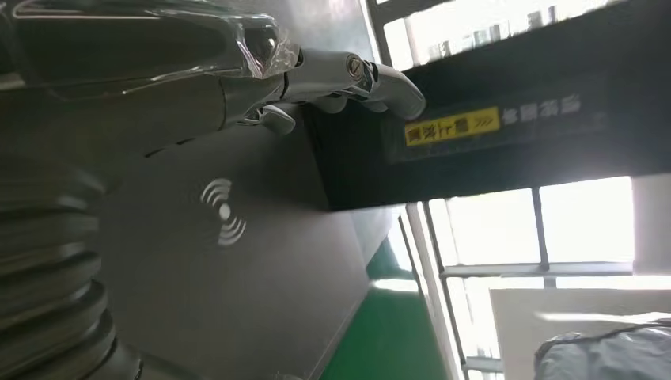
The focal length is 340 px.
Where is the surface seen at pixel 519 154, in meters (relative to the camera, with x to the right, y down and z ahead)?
(0.185, -0.039, 0.344)

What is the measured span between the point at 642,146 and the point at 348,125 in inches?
11.27

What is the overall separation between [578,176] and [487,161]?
0.083 metres

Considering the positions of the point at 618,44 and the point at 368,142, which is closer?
the point at 618,44

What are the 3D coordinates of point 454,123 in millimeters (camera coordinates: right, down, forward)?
(125, -74, 361)

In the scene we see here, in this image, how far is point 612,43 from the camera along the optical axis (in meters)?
0.284

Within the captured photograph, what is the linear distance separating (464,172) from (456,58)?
11.9cm

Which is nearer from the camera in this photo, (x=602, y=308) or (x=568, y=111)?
(x=568, y=111)

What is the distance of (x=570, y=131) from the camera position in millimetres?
318

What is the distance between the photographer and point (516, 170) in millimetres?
350

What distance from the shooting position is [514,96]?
32.8 cm

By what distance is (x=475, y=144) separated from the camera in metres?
0.358

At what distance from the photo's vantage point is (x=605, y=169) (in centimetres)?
31.8

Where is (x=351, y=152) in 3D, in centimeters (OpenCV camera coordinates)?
(1.8, -5.1, 42.5)

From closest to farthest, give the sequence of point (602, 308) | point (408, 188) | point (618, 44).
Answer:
point (618, 44)
point (408, 188)
point (602, 308)

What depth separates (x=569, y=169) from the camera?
329 mm

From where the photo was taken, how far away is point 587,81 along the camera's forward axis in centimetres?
30.0

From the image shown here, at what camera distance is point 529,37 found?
1.006 feet

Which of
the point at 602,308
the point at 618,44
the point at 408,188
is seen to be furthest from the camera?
the point at 602,308

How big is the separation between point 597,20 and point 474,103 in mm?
114

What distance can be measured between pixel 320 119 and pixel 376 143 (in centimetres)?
7.8

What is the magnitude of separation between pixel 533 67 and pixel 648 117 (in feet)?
0.339
